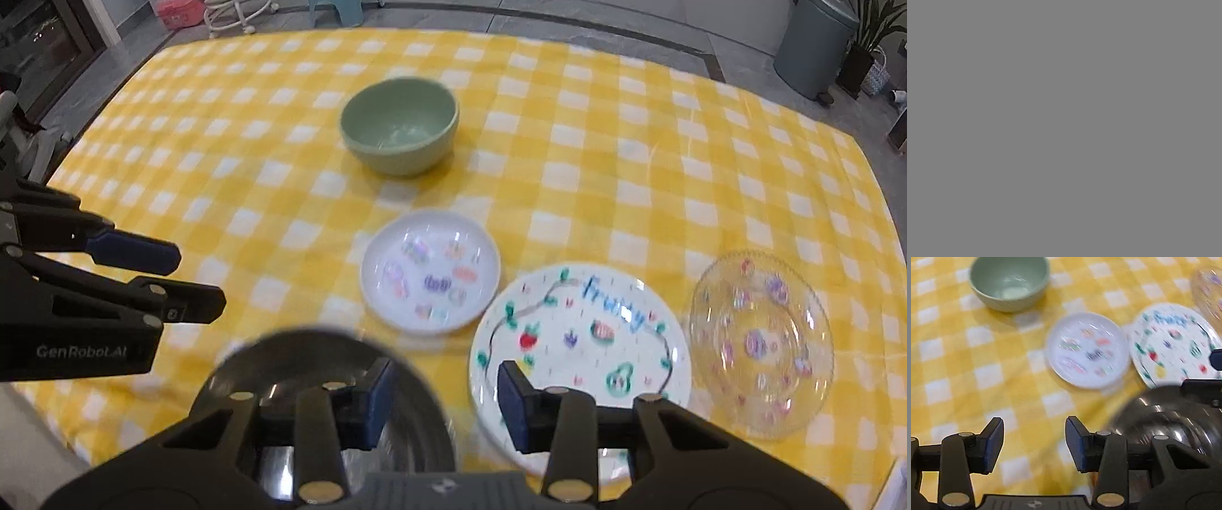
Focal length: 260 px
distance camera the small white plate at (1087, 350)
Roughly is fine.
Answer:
around 32 cm
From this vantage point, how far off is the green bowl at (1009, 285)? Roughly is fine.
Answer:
around 33 cm
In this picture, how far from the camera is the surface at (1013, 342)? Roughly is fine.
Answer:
around 32 cm
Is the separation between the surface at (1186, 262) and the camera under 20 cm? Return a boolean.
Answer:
false
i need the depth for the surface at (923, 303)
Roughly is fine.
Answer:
around 33 cm
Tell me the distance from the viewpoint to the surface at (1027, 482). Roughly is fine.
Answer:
around 26 cm
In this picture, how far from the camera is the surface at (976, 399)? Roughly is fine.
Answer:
around 29 cm
